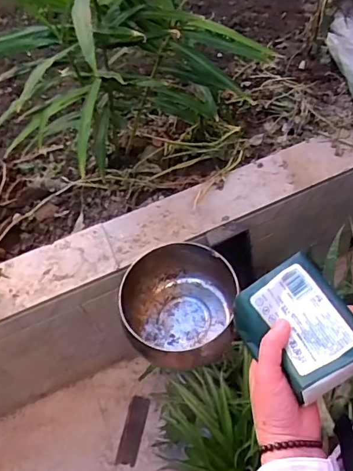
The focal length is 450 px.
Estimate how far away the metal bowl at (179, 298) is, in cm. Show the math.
Edges: (179, 242), (179, 370)
Actual span ≈ 16.1 cm
Span in the image = 370 - 242 = 128 px
Distance = focal length · actual span / span in the image = 450 · 16.1 / 128 = 56.6 cm
